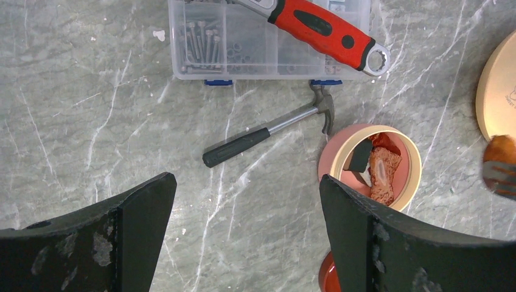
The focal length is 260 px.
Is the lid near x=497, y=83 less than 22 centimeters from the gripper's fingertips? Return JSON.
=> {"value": false}
